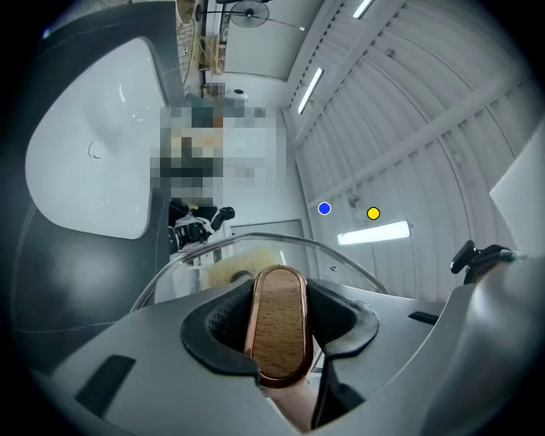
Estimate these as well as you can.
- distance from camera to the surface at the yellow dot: 1.75 m
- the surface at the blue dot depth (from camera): 2.94 m
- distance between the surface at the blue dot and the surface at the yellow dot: 1.26 m
